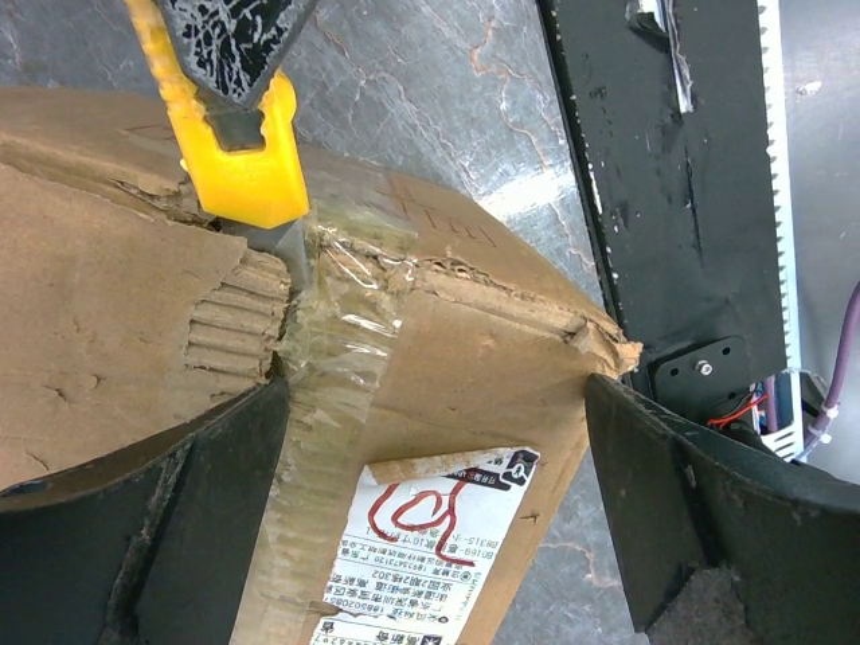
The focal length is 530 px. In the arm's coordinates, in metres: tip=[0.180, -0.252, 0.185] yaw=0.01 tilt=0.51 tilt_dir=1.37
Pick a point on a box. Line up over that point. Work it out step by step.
Box: at (440, 350)
Spot straight below the gripper: (432, 390)
Offset right in the image: about 0.001 m
Offset up in the image: about 0.014 m
Image right, in the arm's axes = (cos(yaw), sin(yaw)) = (cos(0.01), sin(0.01)) = (1.000, 0.010)
Image up, in the arm's axes = (-sin(yaw), cos(yaw)) = (-0.010, 1.000)
Move = offset right * image right + offset up * image up = 0.001 * (1.000, 0.010) + 0.014 * (-0.010, 1.000) = (0.001, 0.014) m
Goal = tip + move = (0.180, -0.252) + (0.001, 0.014) = (0.181, -0.238) m
Length of the move = sqrt(0.001^2 + 0.014^2) = 0.014 m
Lined up to begin with (within 0.02 m)? 0.014 < 0.02, so yes
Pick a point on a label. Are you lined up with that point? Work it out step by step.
Label: at (419, 547)
Spot straight below the gripper: (432, 390)
Offset right in the image: about -0.005 m
Offset up in the image: about -0.055 m
Image right, in the arm's axes = (cos(yaw), sin(yaw)) = (cos(0.01), sin(0.01)) = (1.000, 0.010)
Image up, in the arm's axes = (-sin(yaw), cos(yaw)) = (-0.010, 1.000)
Move = offset right * image right + offset up * image up = -0.005 * (1.000, 0.010) + (-0.055) * (-0.010, 1.000) = (-0.004, -0.055) m
Goal = tip + move = (0.180, -0.252) + (-0.004, -0.055) = (0.176, -0.307) m
Length of the move = sqrt((-0.004)^2 + (-0.055)^2) = 0.055 m
Lined up (within 0.02 m)? 0.055 >= 0.02, so no
